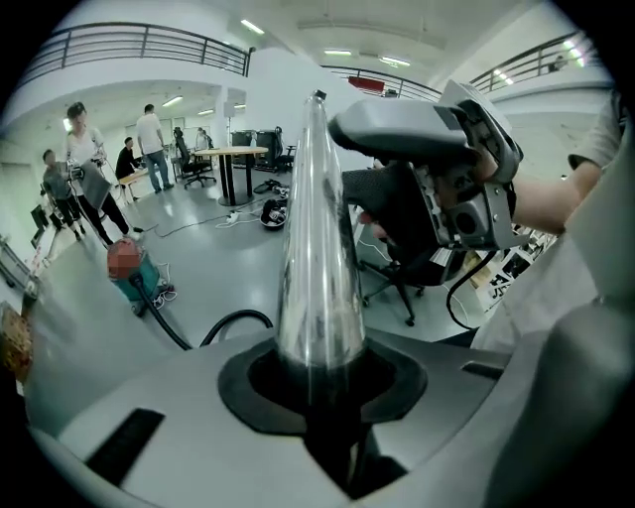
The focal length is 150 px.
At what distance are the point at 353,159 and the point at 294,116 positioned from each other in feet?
6.550

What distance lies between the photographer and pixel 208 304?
880 mm

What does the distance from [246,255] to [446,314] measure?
196.0cm

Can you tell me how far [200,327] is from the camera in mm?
745

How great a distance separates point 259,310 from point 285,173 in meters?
3.771

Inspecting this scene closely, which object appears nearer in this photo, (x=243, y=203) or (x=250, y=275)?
(x=250, y=275)

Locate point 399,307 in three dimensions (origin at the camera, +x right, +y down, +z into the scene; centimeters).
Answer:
(66.9, 46.8, 110.8)

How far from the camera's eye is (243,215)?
1.800 meters

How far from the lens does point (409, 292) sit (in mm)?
1257

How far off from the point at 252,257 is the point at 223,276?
0.303 m

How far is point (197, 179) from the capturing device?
2436 mm

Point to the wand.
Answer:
(318, 248)

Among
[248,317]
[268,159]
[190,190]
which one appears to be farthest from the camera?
[268,159]

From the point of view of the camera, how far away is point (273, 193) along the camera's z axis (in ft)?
8.031

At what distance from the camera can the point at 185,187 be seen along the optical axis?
2308mm

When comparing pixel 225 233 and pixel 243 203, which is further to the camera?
pixel 243 203

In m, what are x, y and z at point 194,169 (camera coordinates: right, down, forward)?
(-2.411, -1.595, 2.234)

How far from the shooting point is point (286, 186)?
9.491 ft
